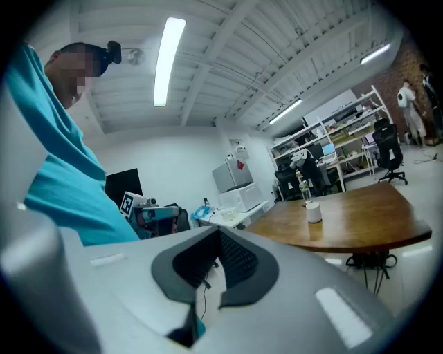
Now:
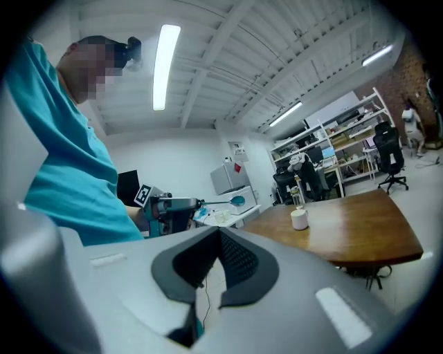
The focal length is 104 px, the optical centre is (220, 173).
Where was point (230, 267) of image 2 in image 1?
on the gripper
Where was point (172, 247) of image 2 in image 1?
on the gripper
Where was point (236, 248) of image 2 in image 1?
on the gripper
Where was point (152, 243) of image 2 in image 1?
on the gripper
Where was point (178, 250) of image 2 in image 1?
on the gripper
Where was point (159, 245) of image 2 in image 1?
on the gripper
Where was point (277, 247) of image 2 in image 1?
on the gripper
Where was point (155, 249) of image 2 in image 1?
on the gripper
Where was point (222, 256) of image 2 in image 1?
on the gripper
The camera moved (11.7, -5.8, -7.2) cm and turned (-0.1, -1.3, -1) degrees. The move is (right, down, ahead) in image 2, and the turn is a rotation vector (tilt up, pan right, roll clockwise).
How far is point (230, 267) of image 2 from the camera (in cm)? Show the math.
Same point in image 1: it moves with the camera, so can't triangulate
Estimated depth ≈ 8.3 cm
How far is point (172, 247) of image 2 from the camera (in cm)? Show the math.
Same point in image 1: it moves with the camera, so can't triangulate
Estimated depth ≈ 6.2 cm
